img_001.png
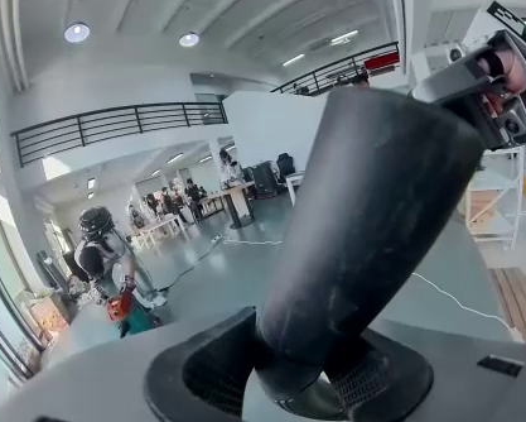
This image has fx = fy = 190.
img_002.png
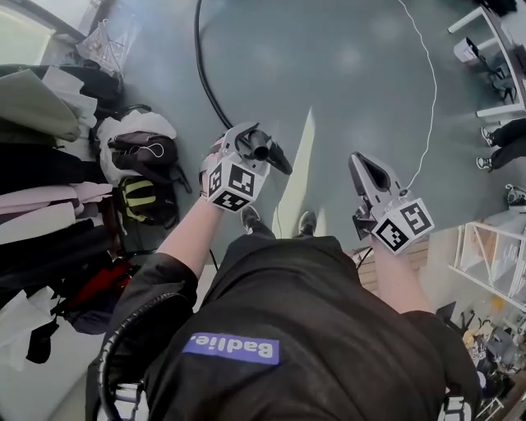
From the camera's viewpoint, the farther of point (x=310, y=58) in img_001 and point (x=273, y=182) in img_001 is point (x=310, y=58) in img_001.
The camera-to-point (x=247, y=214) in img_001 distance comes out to fourteen feet.
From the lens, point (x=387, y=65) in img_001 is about fourteen feet away.
